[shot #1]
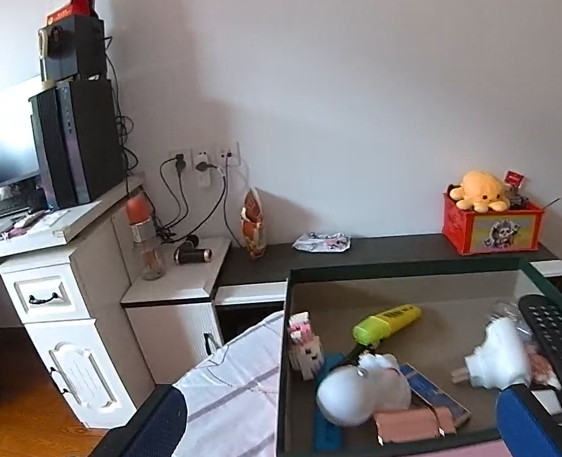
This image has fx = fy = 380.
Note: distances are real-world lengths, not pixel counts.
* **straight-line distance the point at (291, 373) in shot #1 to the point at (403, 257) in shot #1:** 37.8 inches.
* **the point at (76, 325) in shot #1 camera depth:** 35.8 inches.
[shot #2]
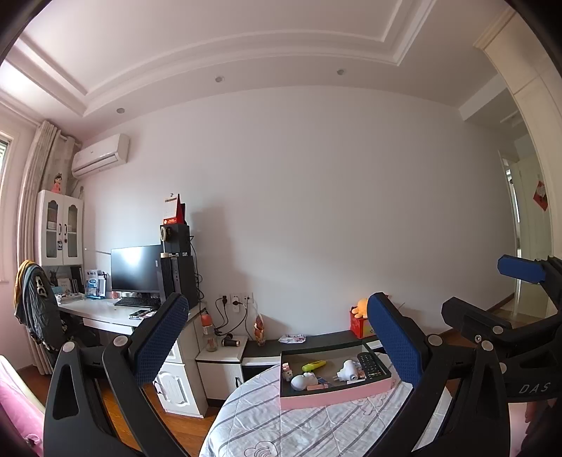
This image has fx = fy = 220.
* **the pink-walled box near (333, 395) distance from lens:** 15.3 inches.
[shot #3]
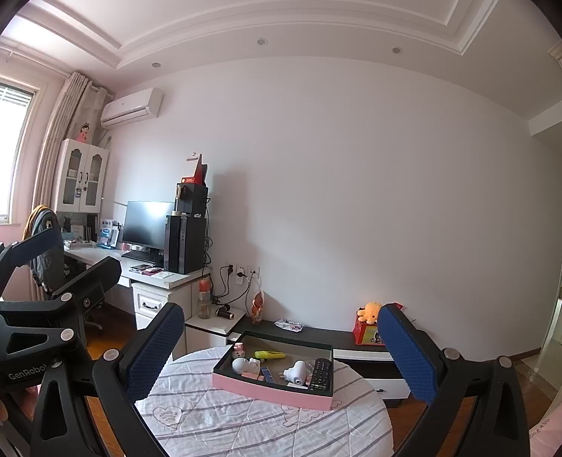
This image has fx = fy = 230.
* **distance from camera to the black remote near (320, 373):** 19.1 inches.
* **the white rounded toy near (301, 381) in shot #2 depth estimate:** 17.4 inches.
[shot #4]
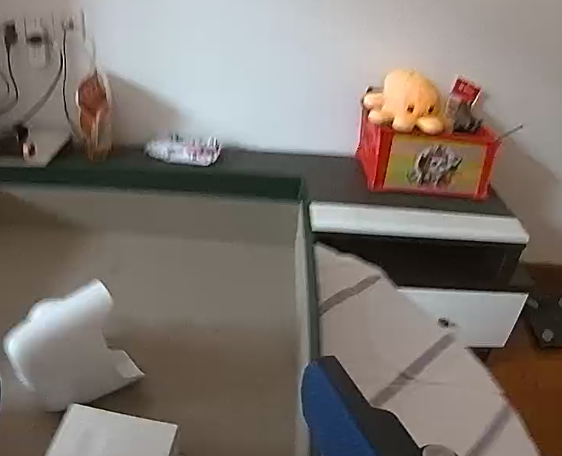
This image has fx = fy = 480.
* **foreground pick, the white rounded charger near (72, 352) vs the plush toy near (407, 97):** The white rounded charger.
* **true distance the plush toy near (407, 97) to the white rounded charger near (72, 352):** 39.1 inches.
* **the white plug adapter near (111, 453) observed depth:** 6.6 inches.
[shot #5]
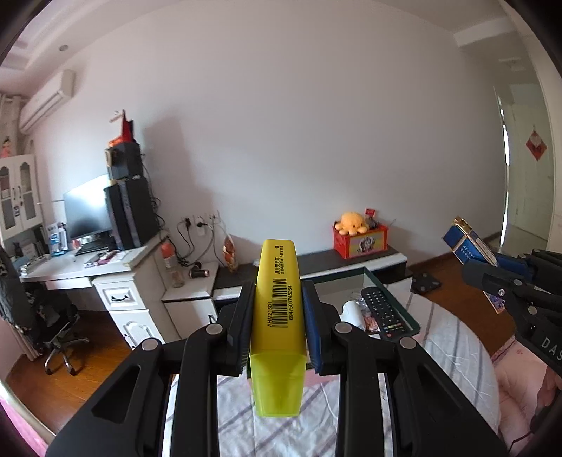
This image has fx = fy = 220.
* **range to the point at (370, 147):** 51.9 inches.
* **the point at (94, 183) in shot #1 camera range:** 40.8 inches.
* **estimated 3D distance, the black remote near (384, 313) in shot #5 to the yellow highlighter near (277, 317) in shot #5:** 12.8 inches.
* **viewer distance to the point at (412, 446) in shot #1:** 7.3 inches.
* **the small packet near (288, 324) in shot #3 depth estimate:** 58.9 inches.
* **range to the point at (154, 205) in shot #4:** 12.8 inches.
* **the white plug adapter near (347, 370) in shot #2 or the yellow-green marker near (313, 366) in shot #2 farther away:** The yellow-green marker.
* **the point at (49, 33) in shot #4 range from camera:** 42.6 inches.
